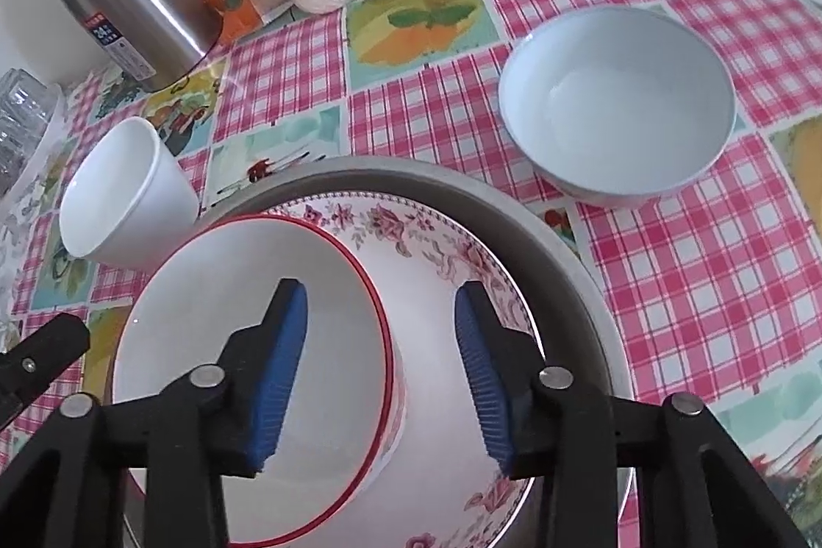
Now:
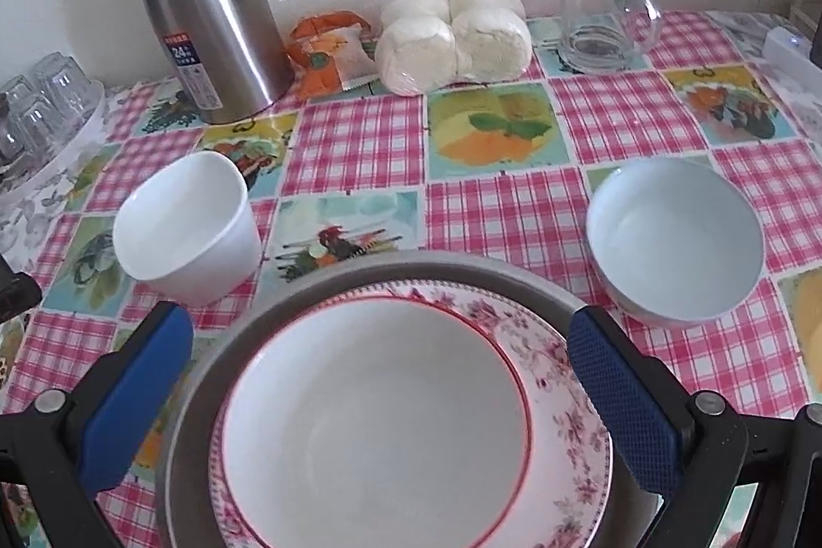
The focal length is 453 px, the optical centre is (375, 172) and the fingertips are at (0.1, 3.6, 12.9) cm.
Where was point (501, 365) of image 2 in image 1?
[357, 278]
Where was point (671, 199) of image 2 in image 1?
[608, 56]
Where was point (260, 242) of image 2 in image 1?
[195, 194]
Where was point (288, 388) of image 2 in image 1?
[183, 336]
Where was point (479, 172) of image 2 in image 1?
[401, 71]
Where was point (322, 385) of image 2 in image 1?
[214, 328]
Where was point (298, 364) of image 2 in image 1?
[184, 309]
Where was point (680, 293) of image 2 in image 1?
[639, 164]
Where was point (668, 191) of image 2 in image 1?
[602, 47]
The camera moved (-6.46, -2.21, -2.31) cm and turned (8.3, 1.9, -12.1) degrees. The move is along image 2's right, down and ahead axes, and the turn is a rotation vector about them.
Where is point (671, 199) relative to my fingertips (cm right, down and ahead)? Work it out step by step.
Match in image 1: (608, 56)
Lens distortion: too large to triangulate
Depth ≈ 24.9 cm
Right of the camera ≈ 19.3 cm
Down from the camera ≈ 1.8 cm
Offset = (right, down, depth) - fingertips = (19.3, 1.8, 24.9) - (0.1, 3.6, 12.9) = (19.2, -1.8, 12.0) cm
If I closed now, would that point be between the fingertips? no
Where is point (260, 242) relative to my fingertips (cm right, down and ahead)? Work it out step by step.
Match in image 1: (195, 194)
Lens distortion: too large to triangulate
Depth ≈ 34.2 cm
Right of the camera ≈ -9.0 cm
Down from the camera ≈ 5.5 cm
Offset = (right, down, depth) - fingertips = (-9.0, 5.5, 34.2) - (0.1, 3.6, 12.9) = (-9.1, 1.9, 21.3) cm
If I closed now, would that point be between the fingertips? no
